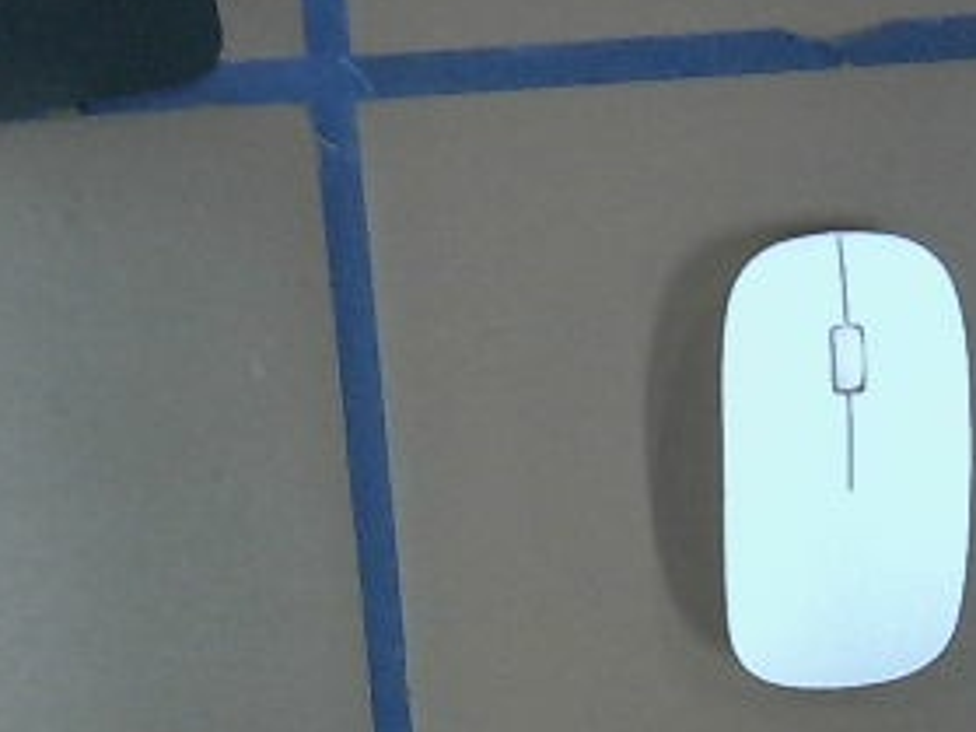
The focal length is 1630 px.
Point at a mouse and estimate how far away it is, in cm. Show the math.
Location: (841, 327)
Opposite edges: (846, 232), (846, 688)
Apparent span = 688 − 232 = 456 px
Physical span ≈ 10.4 cm
Depth = focal length × physical span / apparent span = 1630 × 10.4 / 456 = 37.2 cm
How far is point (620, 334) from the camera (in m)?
0.366
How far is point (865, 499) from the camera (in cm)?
36.8
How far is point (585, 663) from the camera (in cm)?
38.8
